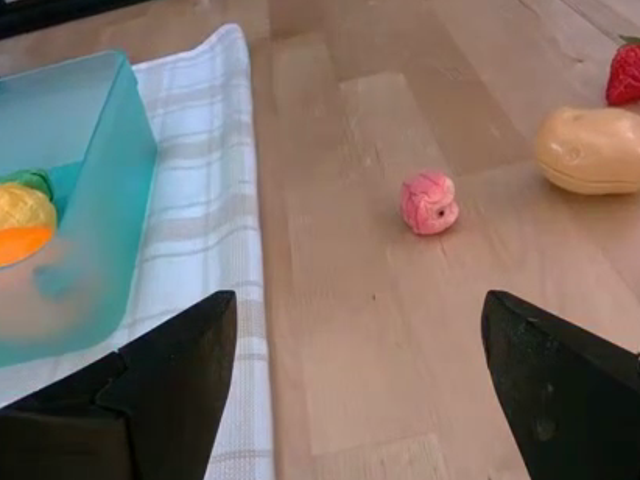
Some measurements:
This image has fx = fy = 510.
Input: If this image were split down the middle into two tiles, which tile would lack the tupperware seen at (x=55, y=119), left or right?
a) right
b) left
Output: a)
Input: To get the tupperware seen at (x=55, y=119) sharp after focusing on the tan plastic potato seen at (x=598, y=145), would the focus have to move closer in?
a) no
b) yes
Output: a)
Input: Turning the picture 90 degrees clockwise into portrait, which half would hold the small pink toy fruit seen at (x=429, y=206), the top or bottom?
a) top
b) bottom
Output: b)
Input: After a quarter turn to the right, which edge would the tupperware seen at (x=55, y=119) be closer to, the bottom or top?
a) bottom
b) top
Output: b)
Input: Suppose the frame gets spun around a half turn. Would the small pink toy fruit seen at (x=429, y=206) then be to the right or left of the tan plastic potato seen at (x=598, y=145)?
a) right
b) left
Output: a)
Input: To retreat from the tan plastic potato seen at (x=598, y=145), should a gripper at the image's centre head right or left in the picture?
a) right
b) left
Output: b)
